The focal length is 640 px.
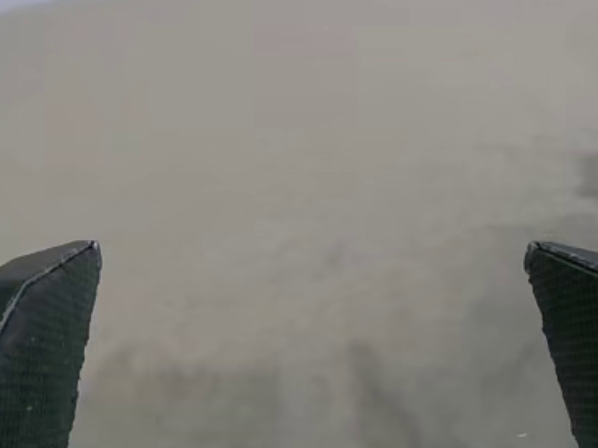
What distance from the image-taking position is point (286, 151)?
1.087ft

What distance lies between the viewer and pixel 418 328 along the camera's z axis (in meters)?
0.222

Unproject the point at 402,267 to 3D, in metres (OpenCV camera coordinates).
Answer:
(0.039, 0.017, 0.249)

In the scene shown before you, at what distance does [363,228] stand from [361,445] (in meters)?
0.107

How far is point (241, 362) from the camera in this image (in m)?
0.213

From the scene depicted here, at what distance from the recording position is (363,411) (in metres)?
0.194

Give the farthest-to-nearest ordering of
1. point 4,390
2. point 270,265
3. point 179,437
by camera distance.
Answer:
point 270,265
point 179,437
point 4,390

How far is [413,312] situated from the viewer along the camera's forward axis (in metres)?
0.229

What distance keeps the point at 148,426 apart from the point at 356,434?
6.3 centimetres

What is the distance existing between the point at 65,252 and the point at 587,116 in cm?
32.1

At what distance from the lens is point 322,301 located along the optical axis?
0.774ft

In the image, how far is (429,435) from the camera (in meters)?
0.186

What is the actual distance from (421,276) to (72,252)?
6.76 inches

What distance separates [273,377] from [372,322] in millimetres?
42

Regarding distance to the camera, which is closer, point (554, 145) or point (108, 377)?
point (108, 377)

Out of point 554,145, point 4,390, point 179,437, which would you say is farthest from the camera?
point 554,145

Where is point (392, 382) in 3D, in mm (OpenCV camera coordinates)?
(29, 50, 203)

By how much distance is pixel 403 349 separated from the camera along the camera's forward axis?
215 millimetres

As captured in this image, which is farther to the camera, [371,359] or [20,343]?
[371,359]

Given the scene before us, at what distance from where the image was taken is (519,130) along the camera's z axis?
13.24 inches

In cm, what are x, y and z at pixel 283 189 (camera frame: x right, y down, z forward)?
(-0.7, -1.6, 30.1)

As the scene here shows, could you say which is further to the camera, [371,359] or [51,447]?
[371,359]

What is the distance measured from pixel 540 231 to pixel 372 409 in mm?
113
